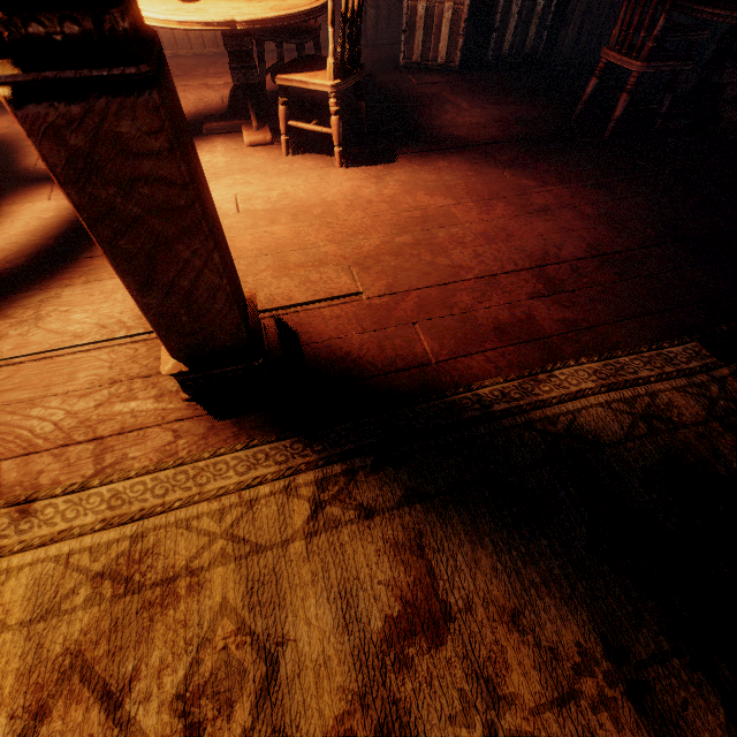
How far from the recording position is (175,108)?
3.01 ft

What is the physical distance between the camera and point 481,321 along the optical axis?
183 centimetres

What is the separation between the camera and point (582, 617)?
3.51 feet

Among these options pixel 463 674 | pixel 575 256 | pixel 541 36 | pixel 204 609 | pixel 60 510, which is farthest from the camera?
pixel 541 36

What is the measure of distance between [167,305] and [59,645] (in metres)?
1.01

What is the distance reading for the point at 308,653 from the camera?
1.01m

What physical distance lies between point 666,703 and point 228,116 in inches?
164

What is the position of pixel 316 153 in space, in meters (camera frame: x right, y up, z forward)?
(-0.41, 1.70, 2.91)

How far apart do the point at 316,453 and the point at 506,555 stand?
72 centimetres

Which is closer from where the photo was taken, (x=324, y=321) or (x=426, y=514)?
(x=426, y=514)

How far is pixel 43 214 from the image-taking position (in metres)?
2.34

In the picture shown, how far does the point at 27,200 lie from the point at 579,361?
3471mm

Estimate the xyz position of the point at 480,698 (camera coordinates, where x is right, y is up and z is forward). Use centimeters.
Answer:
(29, -86, 96)

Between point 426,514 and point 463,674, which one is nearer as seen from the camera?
point 463,674

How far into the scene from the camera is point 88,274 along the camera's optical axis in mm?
2000

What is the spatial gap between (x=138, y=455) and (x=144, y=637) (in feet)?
1.97

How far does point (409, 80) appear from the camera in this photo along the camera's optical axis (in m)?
4.01

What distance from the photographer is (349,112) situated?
2840mm

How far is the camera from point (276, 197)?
2508 millimetres

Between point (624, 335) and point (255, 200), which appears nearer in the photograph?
point (624, 335)

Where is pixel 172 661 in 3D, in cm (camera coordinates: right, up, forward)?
(-53, -80, 100)

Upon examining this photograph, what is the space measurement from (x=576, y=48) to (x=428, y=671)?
6166mm

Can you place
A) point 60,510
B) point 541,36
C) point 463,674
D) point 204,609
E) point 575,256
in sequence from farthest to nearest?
point 541,36
point 575,256
point 60,510
point 204,609
point 463,674
